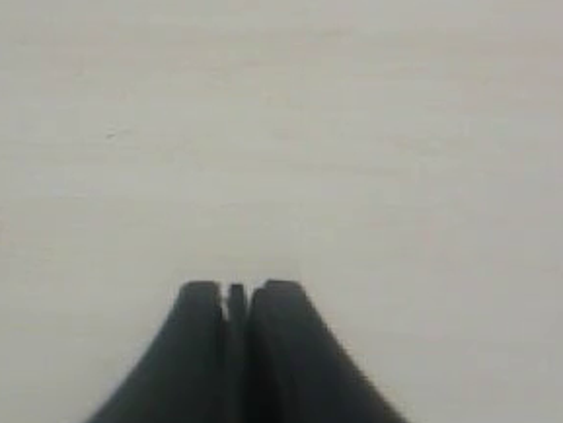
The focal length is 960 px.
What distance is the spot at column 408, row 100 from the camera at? roughly 517 millimetres
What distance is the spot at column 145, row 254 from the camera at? roughly 419 millimetres
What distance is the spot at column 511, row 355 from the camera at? roughly 367 millimetres
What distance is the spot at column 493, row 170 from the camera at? roughly 466 millimetres
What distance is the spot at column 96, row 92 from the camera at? roughly 525 millimetres
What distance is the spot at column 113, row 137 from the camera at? roughly 491 millimetres
